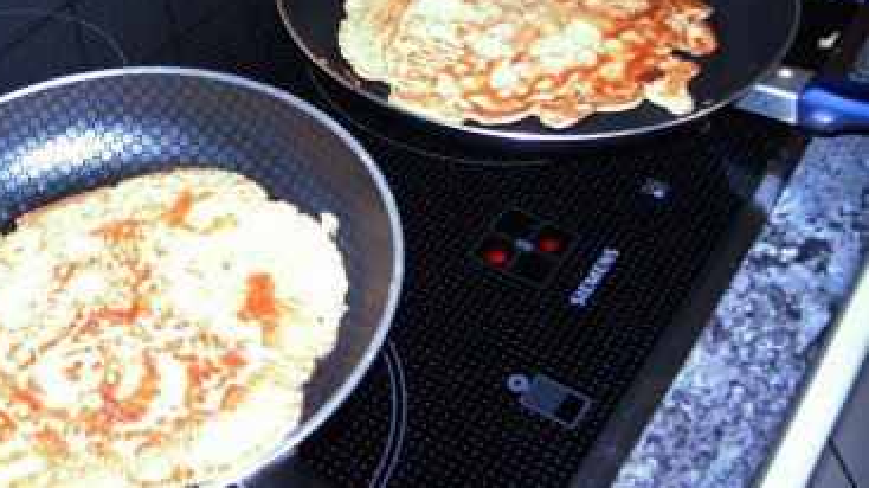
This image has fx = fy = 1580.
Input: What's the z-distance of the pancake at pixel (524,24) from the camera?
Output: 853 millimetres
